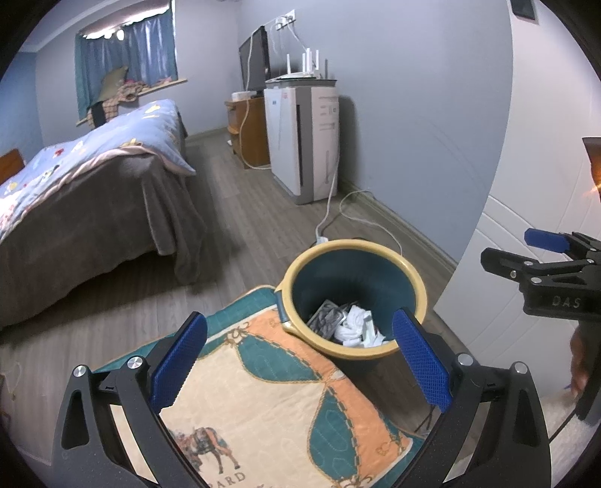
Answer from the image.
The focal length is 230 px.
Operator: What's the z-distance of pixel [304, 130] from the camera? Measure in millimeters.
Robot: 893 mm from the camera.
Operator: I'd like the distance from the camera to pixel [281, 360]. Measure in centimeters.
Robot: 31.9 cm, roughly.
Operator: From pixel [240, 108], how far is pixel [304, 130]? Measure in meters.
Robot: Around 0.683 m.
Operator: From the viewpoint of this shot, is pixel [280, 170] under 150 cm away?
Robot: yep
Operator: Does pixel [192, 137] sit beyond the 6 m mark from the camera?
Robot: nope
